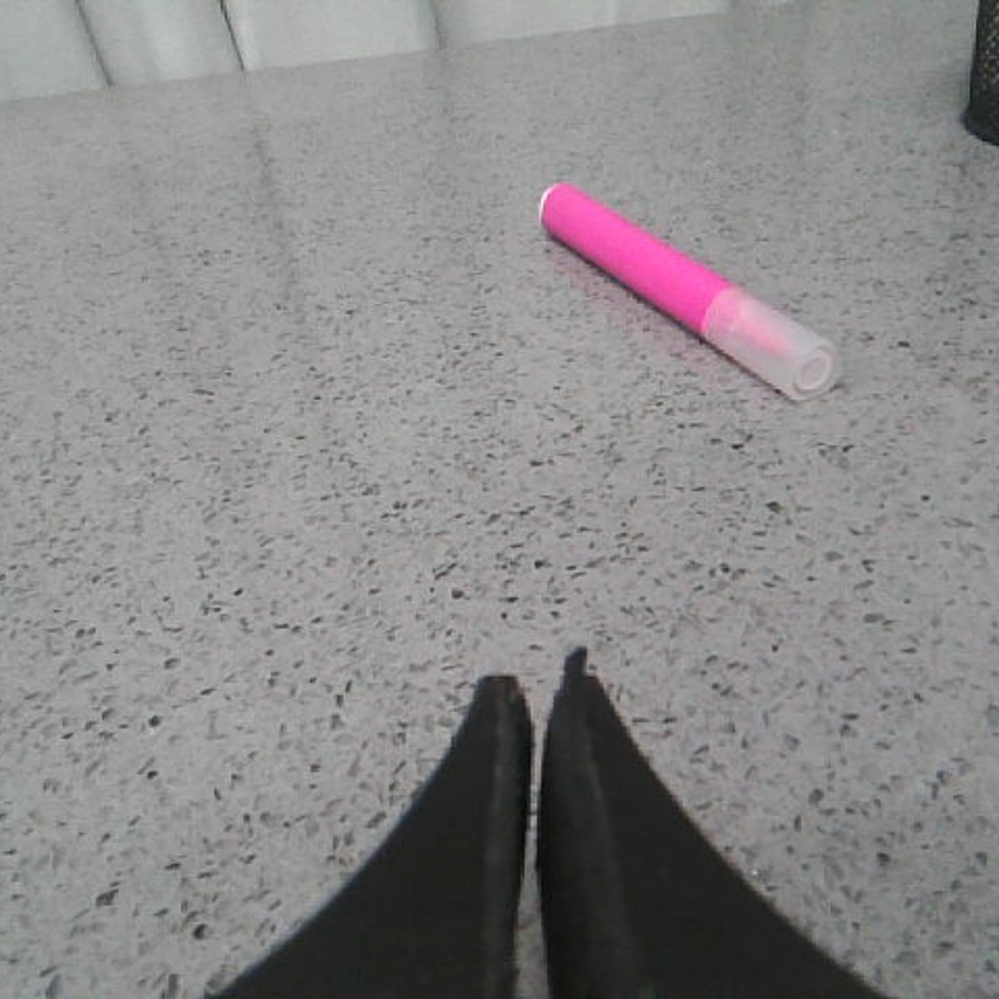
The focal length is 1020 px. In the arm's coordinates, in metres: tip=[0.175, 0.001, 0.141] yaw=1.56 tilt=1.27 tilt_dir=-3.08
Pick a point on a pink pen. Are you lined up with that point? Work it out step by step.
Pink pen: at (683, 284)
Spot straight below the gripper: (583, 935)
Error right in the image ≈ 0.032 m
Error up in the image ≈ 0.168 m
Image right, in the arm's axes = (cos(yaw), sin(yaw)) = (cos(1.56), sin(1.56)) = (0.011, 1.000)
Image up, in the arm's axes = (-sin(yaw), cos(yaw)) = (-1.000, 0.011)
Move = error right × image right + error up × image up = 0.032 × (0.011, 1.000) + 0.168 × (-1.000, 0.011) = (-0.168, 0.034) m
Goal = tip + move = (0.175, 0.001) + (-0.168, 0.034) = (0.007, 0.035) m
Length of the move = √((-0.168)² + 0.034²) = 0.171 m
Lined up (within 0.02 m)? 0.171 ≥ 0.02, so no
